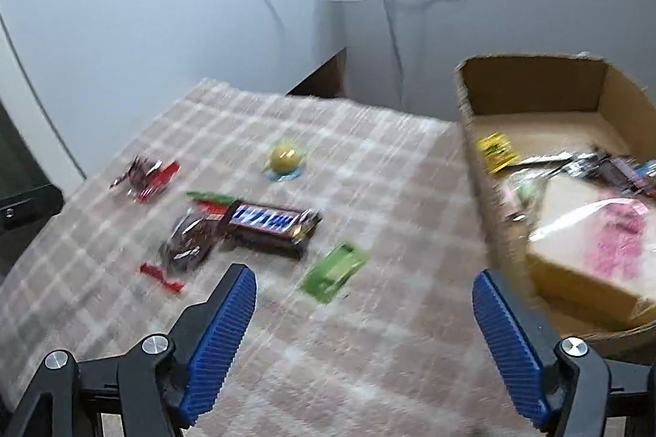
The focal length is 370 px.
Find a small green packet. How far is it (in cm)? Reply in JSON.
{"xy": [334, 270], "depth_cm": 23.2}
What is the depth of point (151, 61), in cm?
41.7
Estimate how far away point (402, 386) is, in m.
0.175
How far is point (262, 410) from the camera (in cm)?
16.8
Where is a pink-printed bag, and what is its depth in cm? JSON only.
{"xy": [616, 241], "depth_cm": 17.0}
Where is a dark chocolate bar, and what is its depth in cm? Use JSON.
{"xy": [269, 220], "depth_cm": 25.1}
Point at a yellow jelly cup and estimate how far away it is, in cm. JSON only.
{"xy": [284, 157], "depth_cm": 31.0}
